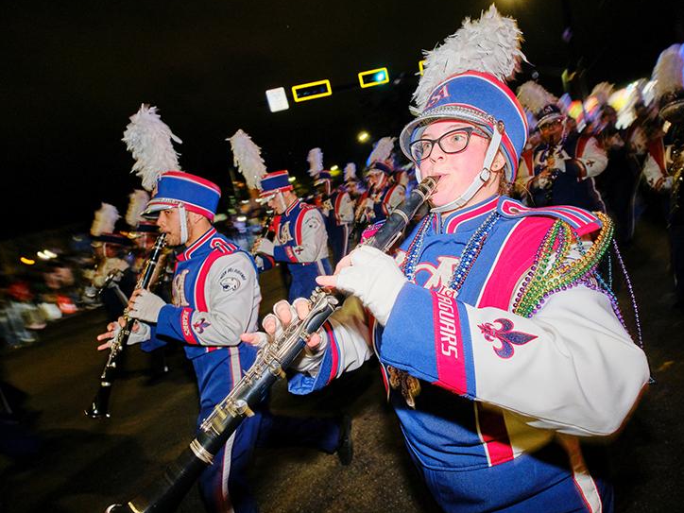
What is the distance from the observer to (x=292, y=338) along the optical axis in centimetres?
151

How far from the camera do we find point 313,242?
668 centimetres

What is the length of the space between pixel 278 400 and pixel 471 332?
4.81m

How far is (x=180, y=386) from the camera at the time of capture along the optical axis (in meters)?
6.68

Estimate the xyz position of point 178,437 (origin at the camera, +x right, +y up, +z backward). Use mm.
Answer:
(-2012, -2232, -5041)

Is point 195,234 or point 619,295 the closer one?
point 195,234

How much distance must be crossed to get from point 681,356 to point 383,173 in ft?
31.0

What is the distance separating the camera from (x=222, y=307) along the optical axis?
3040 millimetres

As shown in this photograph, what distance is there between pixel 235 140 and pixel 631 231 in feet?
27.6

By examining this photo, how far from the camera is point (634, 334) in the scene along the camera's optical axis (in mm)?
4705

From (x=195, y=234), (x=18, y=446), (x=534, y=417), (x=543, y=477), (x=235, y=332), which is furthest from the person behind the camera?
(x=18, y=446)

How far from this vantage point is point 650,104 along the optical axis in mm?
6697

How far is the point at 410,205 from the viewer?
1634 mm

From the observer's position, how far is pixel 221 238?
11.5 feet

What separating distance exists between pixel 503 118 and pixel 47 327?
18.2m

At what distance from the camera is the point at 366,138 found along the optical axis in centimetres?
2743

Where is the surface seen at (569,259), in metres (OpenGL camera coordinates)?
(0.77, -0.01, -1.33)

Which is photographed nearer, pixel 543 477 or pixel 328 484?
pixel 543 477

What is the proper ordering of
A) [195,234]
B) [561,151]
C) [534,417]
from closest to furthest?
[534,417]
[195,234]
[561,151]

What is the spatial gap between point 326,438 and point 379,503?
75 centimetres

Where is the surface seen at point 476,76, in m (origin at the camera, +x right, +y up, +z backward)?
(0.61, 0.82, -1.80)

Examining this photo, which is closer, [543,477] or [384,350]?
[384,350]

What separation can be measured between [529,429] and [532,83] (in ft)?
28.9
